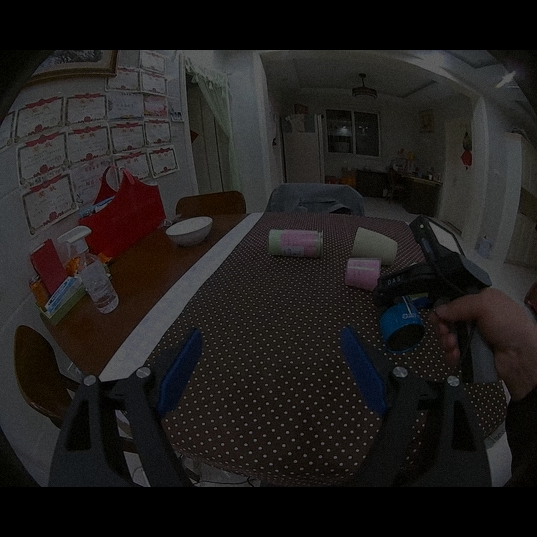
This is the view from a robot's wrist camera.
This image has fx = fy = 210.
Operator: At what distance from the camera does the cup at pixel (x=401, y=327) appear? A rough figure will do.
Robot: 0.2 m.
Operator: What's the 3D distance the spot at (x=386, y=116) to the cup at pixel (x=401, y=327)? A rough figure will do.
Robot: 5.5 m.
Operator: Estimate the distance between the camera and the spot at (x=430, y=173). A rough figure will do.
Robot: 2.8 m.
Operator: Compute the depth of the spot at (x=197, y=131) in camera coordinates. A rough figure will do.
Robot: 1.9 m.
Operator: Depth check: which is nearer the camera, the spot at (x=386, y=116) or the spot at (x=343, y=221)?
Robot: The spot at (x=343, y=221).
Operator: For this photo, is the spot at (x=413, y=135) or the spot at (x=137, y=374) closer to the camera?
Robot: The spot at (x=137, y=374).
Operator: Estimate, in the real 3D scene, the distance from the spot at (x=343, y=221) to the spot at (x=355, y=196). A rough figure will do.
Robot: 0.3 m.
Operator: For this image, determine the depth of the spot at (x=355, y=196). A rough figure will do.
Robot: 0.9 m.
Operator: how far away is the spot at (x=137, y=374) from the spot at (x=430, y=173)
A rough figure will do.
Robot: 4.8 m.
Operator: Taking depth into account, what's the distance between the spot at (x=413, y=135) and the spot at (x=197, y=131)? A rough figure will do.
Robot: 4.7 m.
